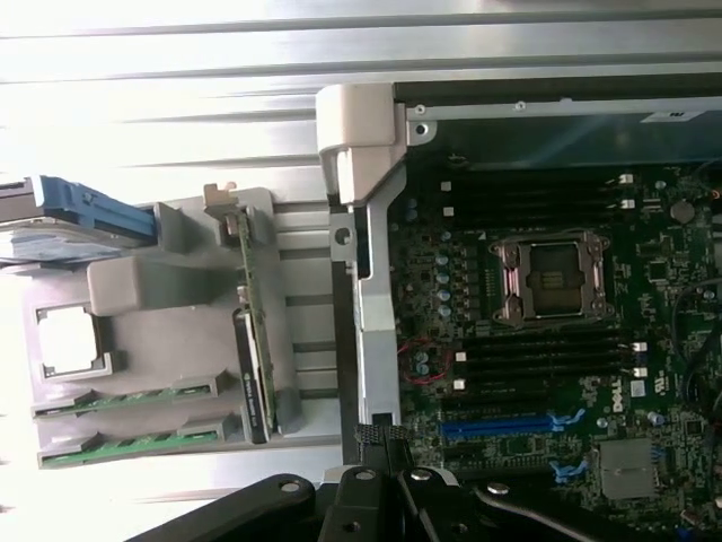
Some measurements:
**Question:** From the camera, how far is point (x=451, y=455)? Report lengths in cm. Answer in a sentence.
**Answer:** Along the camera's viewing axis, point (x=451, y=455) is 36.1 centimetres out.

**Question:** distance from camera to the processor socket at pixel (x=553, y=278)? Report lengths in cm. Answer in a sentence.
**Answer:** From the viewpoint of this photo, the processor socket at pixel (x=553, y=278) is 36.4 centimetres away.

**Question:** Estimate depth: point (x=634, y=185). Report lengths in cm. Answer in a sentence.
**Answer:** The distance from the camera to point (x=634, y=185) is 37.0 centimetres.

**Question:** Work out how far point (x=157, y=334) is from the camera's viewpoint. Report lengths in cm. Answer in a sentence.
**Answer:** The range from the camera to point (x=157, y=334) is 36.7 centimetres.

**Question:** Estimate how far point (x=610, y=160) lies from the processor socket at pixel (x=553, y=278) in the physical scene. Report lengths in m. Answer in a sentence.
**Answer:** The actual distance between the processor socket at pixel (x=553, y=278) and point (x=610, y=160) is close to 0.104 metres.

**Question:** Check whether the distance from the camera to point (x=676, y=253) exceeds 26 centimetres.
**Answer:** Yes

